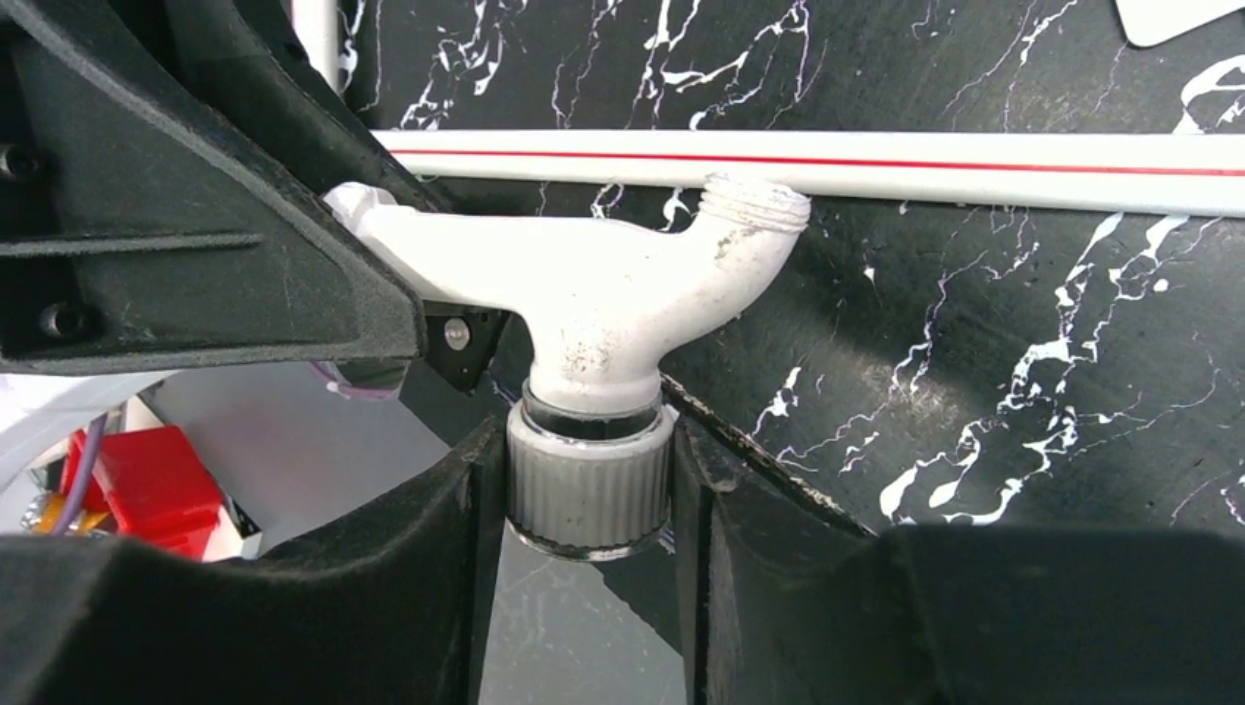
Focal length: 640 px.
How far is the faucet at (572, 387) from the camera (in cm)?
13.0
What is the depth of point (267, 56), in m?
0.144
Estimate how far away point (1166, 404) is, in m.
0.227
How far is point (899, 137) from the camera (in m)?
0.238
